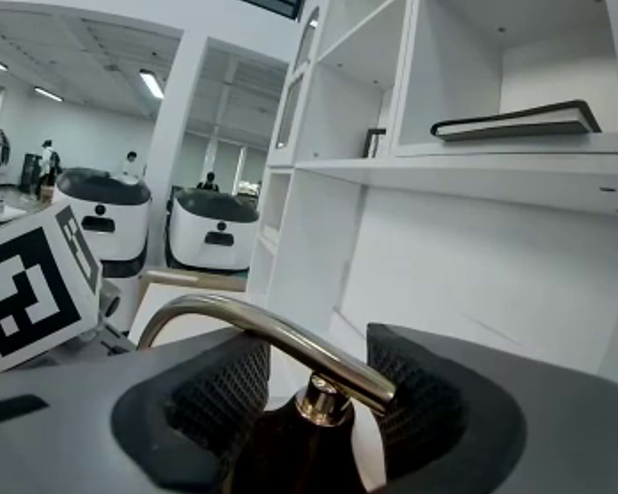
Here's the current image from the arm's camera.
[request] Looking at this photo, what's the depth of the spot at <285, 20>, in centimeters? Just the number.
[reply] 188.4
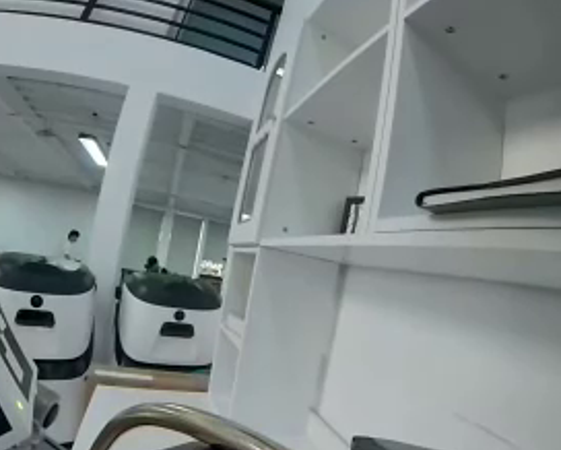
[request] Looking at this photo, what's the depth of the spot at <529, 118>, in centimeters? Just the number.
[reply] 41.1
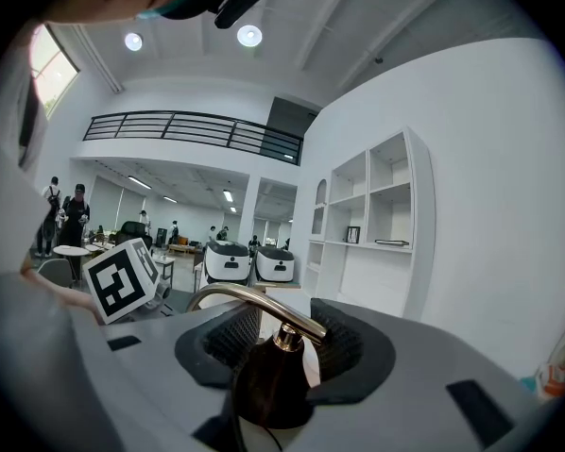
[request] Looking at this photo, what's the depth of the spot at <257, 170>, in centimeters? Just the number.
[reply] 258.2
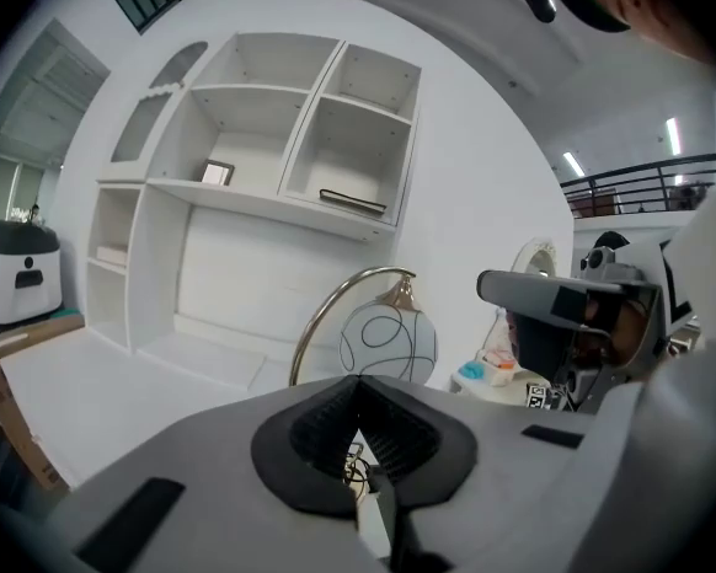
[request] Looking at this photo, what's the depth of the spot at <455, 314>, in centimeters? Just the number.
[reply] 77.4
